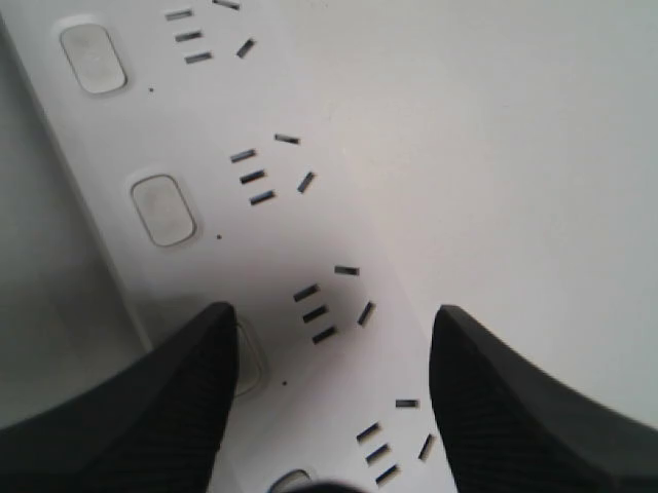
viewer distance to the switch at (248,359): 13 centimetres.
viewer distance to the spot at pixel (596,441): 6 centimetres.
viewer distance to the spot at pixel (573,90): 23 centimetres.
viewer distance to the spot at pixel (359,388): 14 centimetres.
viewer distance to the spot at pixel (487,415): 8 centimetres.
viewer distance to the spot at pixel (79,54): 13 centimetres.
